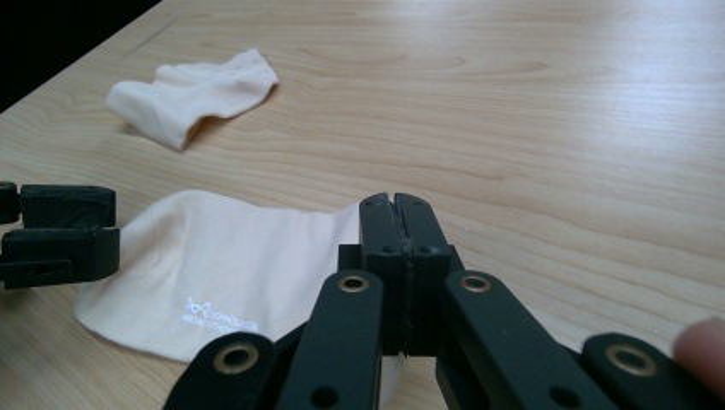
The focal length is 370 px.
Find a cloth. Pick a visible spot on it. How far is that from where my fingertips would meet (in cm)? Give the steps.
Where the fingertips would meet: at (391, 226), depth ~ 11.2 cm
Cloth: at (200, 89), depth ~ 27.4 cm
Forward = object depth - fingertip depth = 27.4 - 11.2 = 16.2 cm
Right of the fingertips ~ -12.8 cm
Down from the fingertips ~ -9.2 cm
Distance = sqrt(forward**2 + right**2 + down**2) = sqrt(16.2**2 + (-12.8)**2 + (-9.2)**2) = 22.6 cm
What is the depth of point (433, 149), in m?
0.200
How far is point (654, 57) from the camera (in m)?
0.206
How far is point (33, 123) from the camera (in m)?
0.333
